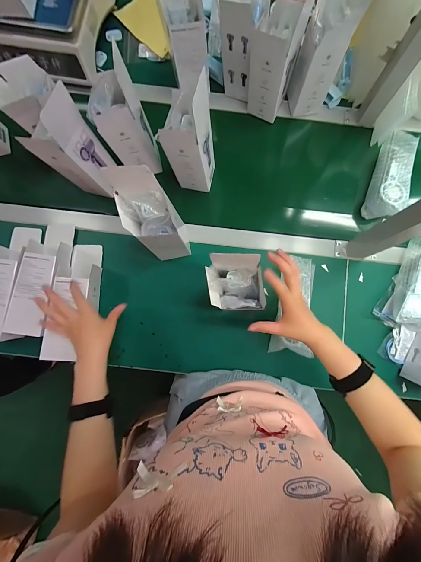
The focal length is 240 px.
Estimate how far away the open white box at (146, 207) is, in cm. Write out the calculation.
Edges: (118, 166), (173, 258)
Real size ~ 20.5 cm
Apparent size = sqrt((173 - 118)**2 + (258 - 166)**2) = 107 px
Distance = focal length * real size / apparent size = 240 * 20.5 / 107 = 46.0 cm
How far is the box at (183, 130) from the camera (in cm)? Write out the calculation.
Edges: (199, 74), (208, 192)
Real size ~ 23.1 cm
Apparent size = sqrt((208 - 199)**2 + (192 - 74)**2) = 118 px
Distance = focal length * real size / apparent size = 240 * 23.1 / 118 = 47.0 cm
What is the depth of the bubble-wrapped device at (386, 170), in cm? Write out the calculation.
Edges: (405, 131), (377, 219)
Real size ~ 21.3 cm
Apparent size = sqrt((405 - 377)**2 + (219 - 131)**2) = 92 px
Distance = focal length * real size / apparent size = 240 * 21.3 / 92 = 55.6 cm
